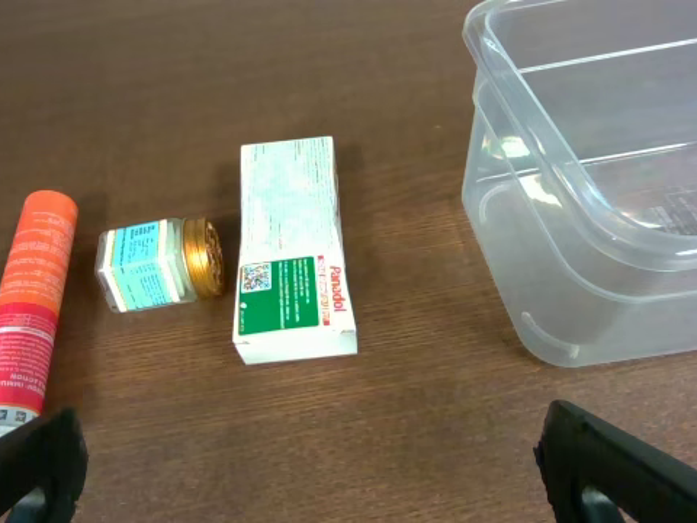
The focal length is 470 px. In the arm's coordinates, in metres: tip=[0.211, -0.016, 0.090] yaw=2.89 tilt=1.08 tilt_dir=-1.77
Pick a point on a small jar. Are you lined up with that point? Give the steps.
Small jar: at (154, 265)
Spot straight below the gripper: (339, 509)
Offset right in the picture ≈ -0.080 m
Offset up in the picture ≈ 0.094 m
Picture right, in the arm's axes = (cos(yaw), sin(yaw)) = (cos(2.89), sin(2.89)) = (-0.969, 0.249)
Picture up, in the arm's axes = (-sin(yaw), cos(yaw)) = (-0.249, -0.969)
Move = offset right · picture right + offset up · picture up = -0.080 · (-0.969, 0.249) + 0.094 · (-0.249, -0.969) = (0.054, -0.111) m
Target = tip + move = (0.211, -0.016) + (0.054, -0.111) = (0.265, -0.127) m
Distance to move = √(0.054² + (-0.111)²) = 0.123 m
Lined up (within 0.02 m)? 0.123 ≥ 0.02, so no
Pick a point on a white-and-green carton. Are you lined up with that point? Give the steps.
White-and-green carton: at (291, 250)
Spot straight below the gripper: (339, 509)
Offset right in the picture ≈ -0.018 m
Offset up in the picture ≈ 0.102 m
Picture right, in the arm's axes = (cos(yaw), sin(yaw)) = (cos(2.89), sin(2.89)) = (-0.969, 0.249)
Picture up, in the arm's axes = (-sin(yaw), cos(yaw)) = (-0.249, -0.969)
Move = offset right · picture right + offset up · picture up = -0.018 · (-0.969, 0.249) + 0.102 · (-0.249, -0.969) = (-0.008, -0.103) m
Target = tip + move = (0.211, -0.016) + (-0.008, -0.103) = (0.203, -0.119) m
Distance to move = √((-0.008)² + (-0.103)²) = 0.103 m
Lined up (within 0.02 m)? 0.103 ≥ 0.02, so no
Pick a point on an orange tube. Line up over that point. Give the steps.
Orange tube: at (16, 327)
Spot straight below the gripper: (339, 509)
Offset right in the picture ≈ -0.142 m
Offset up in the picture ≈ 0.069 m
Picture right, in the arm's axes = (cos(yaw), sin(yaw)) = (cos(2.89), sin(2.89)) = (-0.969, 0.249)
Picture up, in the arm's axes = (-sin(yaw), cos(yaw)) = (-0.249, -0.969)
Move = offset right · picture right + offset up · picture up = -0.142 · (-0.969, 0.249) + 0.069 · (-0.249, -0.969) = (0.120, -0.102) m
Target = tip + move = (0.211, -0.016) + (0.120, -0.102) = (0.331, -0.118) m
Distance to move = √(0.120² + (-0.102)²) = 0.157 m
Lined up to begin with (within 0.02 m)? 0.157 ≥ 0.02, so no
